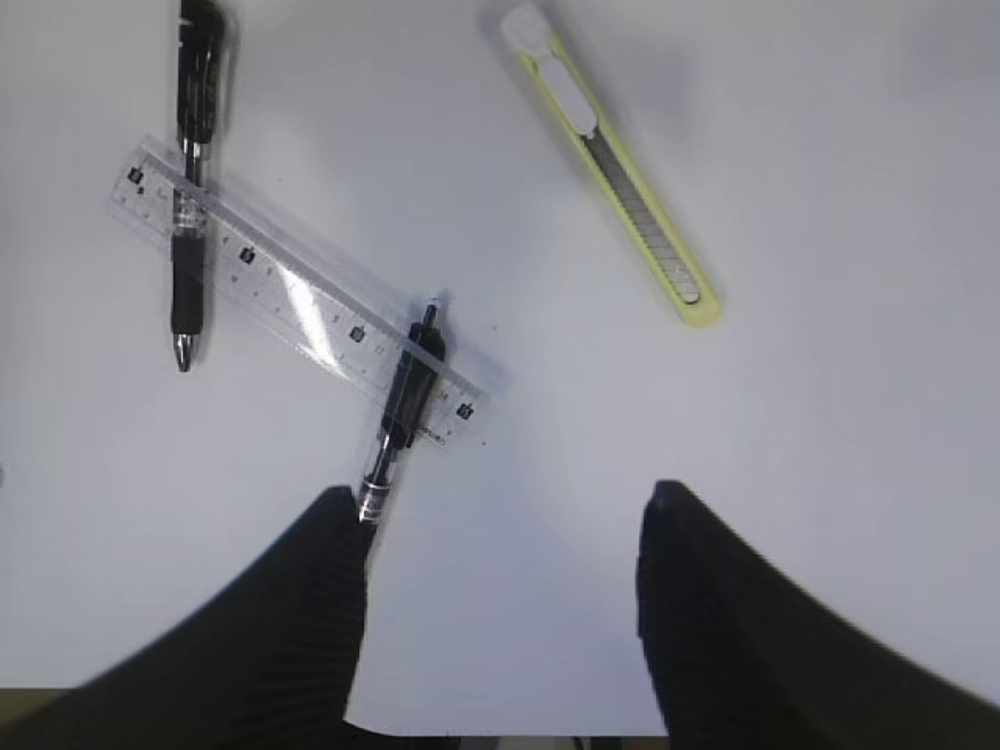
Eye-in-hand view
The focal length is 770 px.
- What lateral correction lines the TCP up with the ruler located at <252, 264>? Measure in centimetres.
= 8.7 to the left
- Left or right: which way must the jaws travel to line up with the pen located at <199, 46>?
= left
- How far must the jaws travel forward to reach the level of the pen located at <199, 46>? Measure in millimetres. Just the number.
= 197
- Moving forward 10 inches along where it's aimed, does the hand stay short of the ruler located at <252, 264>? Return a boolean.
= false
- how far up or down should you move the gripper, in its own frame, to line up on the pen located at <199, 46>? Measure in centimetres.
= 5.7 up
